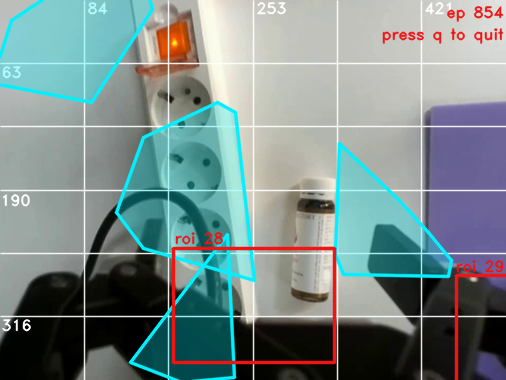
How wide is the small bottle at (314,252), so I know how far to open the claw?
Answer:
2.5 centimeters
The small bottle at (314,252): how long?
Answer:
7.9 centimeters
